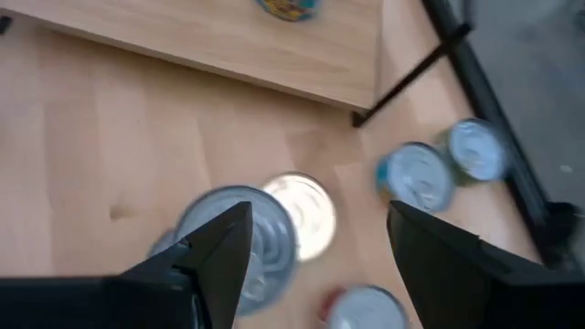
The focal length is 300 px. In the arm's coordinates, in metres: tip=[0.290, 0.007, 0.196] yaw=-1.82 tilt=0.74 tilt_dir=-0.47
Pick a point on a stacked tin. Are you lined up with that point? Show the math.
Stacked tin: at (271, 239)
Going straight down, the gripper lands at: (276, 242)
Offset right in the picture ≈ -0.003 m
Offset up in the picture ≈ 0.001 m
Picture right, in the arm's axes = (cos(yaw), sin(yaw)) = (cos(-1.82), sin(-1.82)) = (-0.247, -0.969)
Picture up, in the arm's axes = (-sin(yaw), cos(yaw)) = (0.969, -0.247)
Move = offset right * picture right + offset up * picture up = -0.003 * (-0.247, -0.969) + 0.001 * (0.969, -0.247) = (0.002, 0.003) m
Target = tip + move = (0.290, 0.007) + (0.002, 0.003) = (0.292, 0.010) m
Length of the move = sqrt(0.002^2 + 0.003^2) = 0.004 m
Lined up (within 0.02 m)? 0.004 < 0.02, so yes
